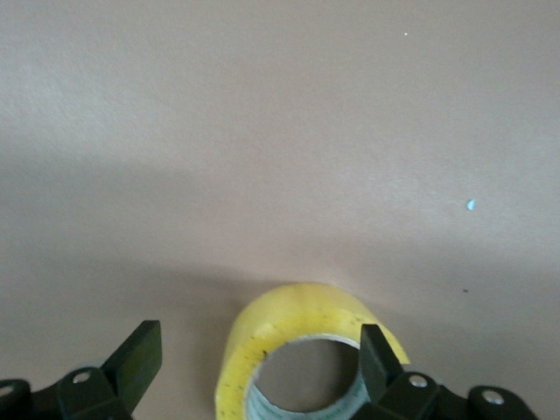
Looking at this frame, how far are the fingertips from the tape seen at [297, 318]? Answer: 23 mm.
